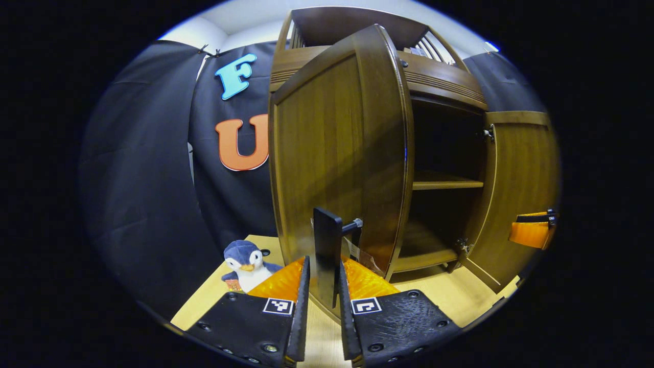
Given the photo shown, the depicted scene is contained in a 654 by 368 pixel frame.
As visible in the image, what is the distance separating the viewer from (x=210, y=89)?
0.53m

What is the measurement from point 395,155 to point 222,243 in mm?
1007

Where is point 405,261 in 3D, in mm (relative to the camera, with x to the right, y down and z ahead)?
(240, 259, 400)

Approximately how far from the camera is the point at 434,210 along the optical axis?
57.1 cm

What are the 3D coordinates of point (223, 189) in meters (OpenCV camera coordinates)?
(-0.499, 0.019, 0.688)

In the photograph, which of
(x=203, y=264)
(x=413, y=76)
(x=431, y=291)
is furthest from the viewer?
(x=203, y=264)

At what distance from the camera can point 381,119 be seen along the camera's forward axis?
0.12 metres

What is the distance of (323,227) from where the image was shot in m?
0.12

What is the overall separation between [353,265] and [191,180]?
79.0 cm

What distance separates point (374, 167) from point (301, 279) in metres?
0.11

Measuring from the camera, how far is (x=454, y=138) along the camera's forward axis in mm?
402

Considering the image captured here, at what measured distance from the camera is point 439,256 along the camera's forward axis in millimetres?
382

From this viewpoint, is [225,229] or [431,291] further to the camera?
[225,229]

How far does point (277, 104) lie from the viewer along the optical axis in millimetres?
259

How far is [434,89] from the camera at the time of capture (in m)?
0.23

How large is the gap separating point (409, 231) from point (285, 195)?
0.53m

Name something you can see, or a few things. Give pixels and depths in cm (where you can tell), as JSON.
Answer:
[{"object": "plush penguin", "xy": [245, 263], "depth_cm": 30.3}, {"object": "pale wooden table", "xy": [459, 296]}]

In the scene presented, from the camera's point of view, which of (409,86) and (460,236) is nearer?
(409,86)
